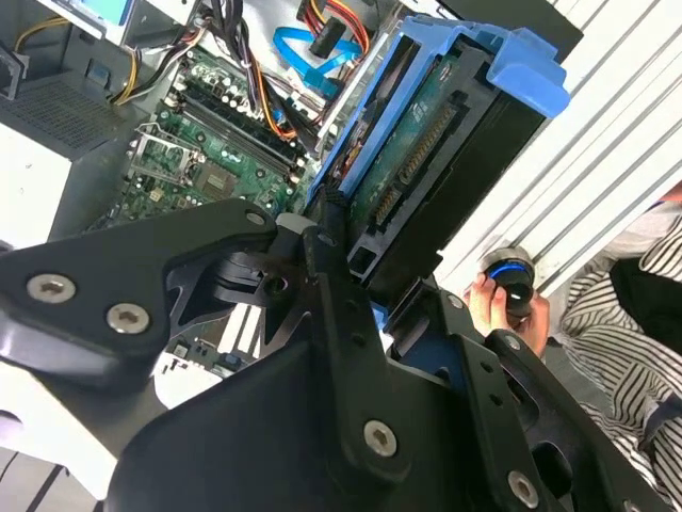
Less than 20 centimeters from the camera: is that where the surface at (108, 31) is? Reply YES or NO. NO.
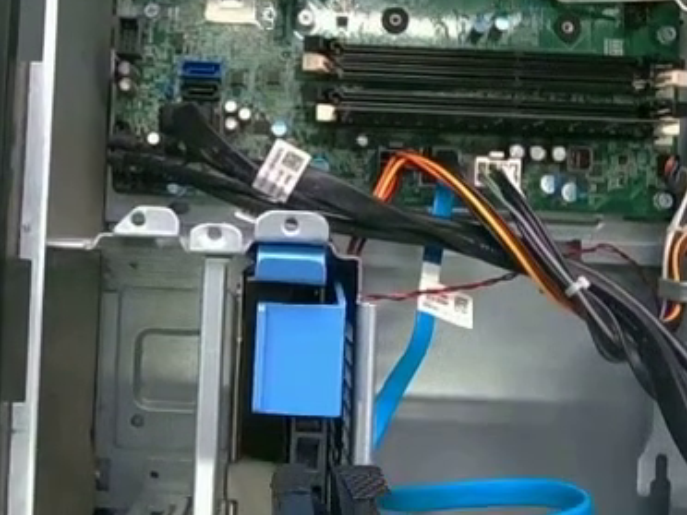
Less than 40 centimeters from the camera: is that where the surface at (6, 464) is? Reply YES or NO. YES.
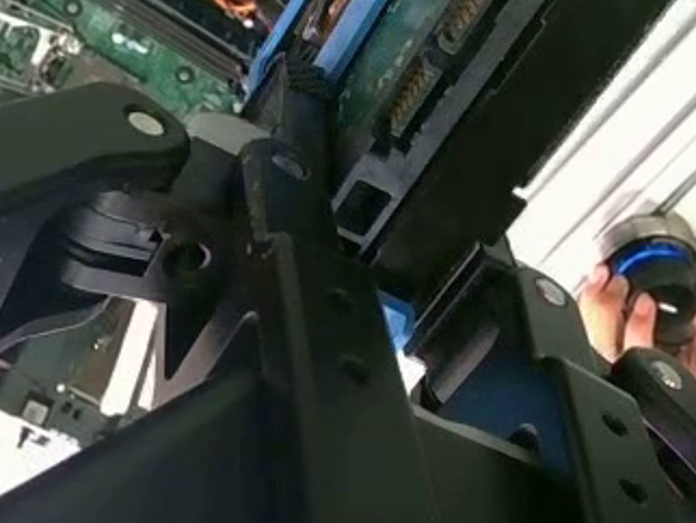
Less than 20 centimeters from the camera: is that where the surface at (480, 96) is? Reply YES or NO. YES.
